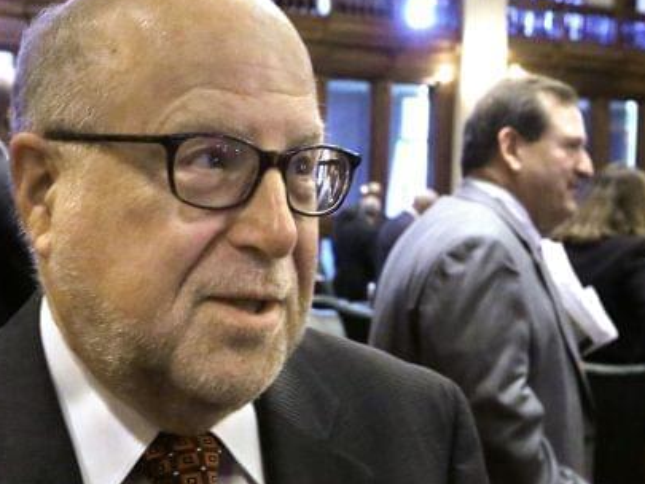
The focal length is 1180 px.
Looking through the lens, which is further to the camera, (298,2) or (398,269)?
(298,2)

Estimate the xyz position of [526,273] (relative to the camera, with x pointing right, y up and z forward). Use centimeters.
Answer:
(48, -7, 276)

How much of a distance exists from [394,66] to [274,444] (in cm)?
1480

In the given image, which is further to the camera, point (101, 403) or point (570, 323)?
point (570, 323)

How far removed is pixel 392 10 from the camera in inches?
628

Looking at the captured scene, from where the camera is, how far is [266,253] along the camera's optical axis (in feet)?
4.00

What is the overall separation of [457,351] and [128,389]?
4.83ft

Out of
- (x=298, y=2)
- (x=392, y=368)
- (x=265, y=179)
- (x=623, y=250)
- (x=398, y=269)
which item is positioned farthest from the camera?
(x=298, y=2)

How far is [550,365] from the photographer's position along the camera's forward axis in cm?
278

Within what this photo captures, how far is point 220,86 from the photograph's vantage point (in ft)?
3.97

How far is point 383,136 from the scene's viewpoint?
1601 cm

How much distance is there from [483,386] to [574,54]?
15.5 meters

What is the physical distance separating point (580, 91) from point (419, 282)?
611 inches

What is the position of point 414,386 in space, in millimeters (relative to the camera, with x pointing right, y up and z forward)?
(120, -187, 1535)

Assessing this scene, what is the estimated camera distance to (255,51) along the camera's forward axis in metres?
1.24

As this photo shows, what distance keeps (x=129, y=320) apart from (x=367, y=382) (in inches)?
15.8

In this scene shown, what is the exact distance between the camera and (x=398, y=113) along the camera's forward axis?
54.6 ft

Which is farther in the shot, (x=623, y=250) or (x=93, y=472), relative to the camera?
(x=623, y=250)

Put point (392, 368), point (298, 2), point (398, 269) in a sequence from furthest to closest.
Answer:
point (298, 2), point (398, 269), point (392, 368)

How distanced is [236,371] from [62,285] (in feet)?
0.71

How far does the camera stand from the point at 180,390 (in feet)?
4.07

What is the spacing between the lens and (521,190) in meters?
2.95

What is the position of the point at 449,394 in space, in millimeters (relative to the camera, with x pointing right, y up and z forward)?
(168, -201, 1563)
